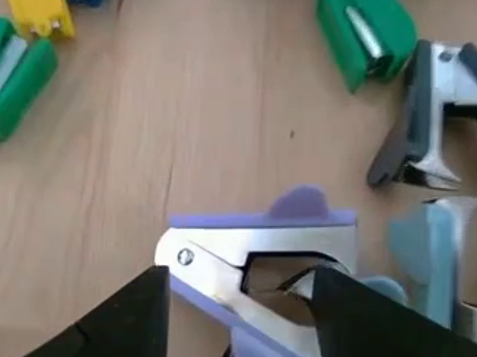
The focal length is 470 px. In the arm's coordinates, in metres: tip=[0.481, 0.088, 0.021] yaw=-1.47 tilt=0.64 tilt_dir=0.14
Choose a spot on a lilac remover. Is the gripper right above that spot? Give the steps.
Lilac remover: at (226, 241)
Spot straight below the gripper: (245, 298)
Error right in the image ≈ -0.004 m
Error up in the image ≈ 0.016 m
Image right, in the arm's axes = (cos(yaw), sin(yaw)) = (cos(-1.47), sin(-1.47)) = (0.101, -0.995)
Image up, in the arm's axes = (-sin(yaw), cos(yaw)) = (0.995, 0.101)
Move = error right × image right + error up × image up = -0.004 × (0.101, -0.995) + 0.016 × (0.995, 0.101) = (0.016, 0.006) m
Goal = tip + move = (0.481, 0.088) + (0.016, 0.006) = (0.497, 0.094) m
Distance to move = √(0.016² + 0.006²) = 0.017 m
Lined up (within 0.02 m)? 0.017 < 0.02, so yes
